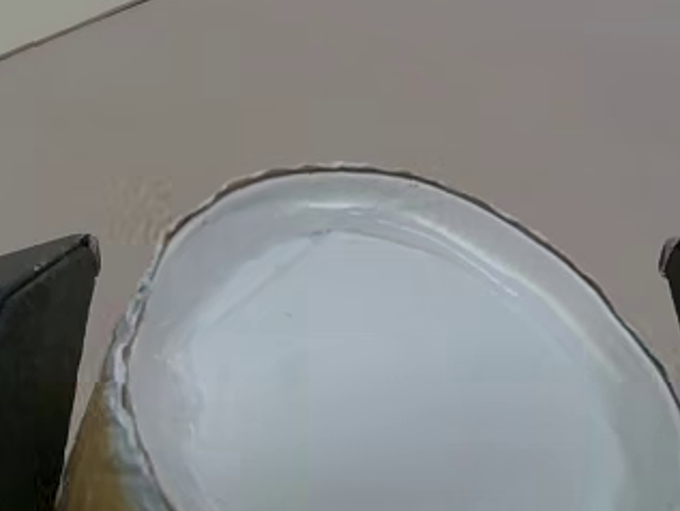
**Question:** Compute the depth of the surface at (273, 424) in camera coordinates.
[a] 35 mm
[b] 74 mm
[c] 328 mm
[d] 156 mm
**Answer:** b

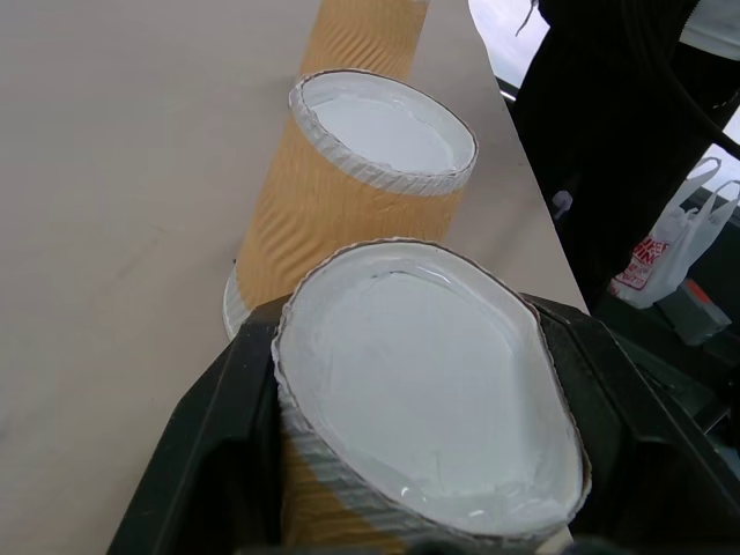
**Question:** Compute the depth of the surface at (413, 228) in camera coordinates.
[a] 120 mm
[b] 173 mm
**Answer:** a

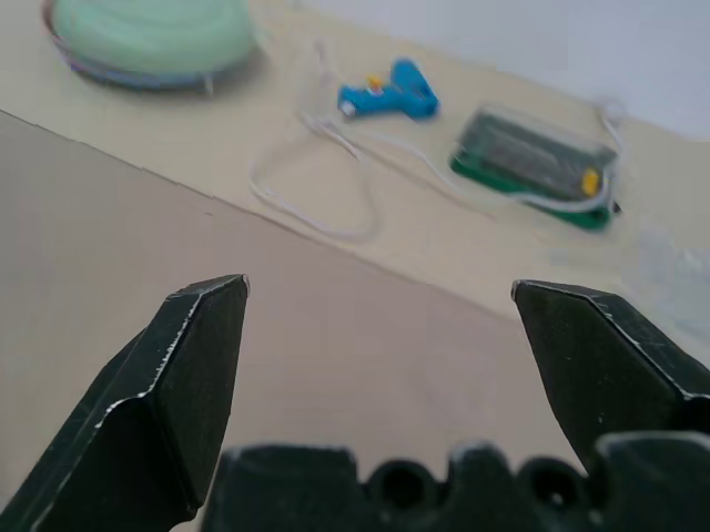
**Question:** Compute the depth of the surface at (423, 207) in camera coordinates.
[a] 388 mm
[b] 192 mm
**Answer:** a

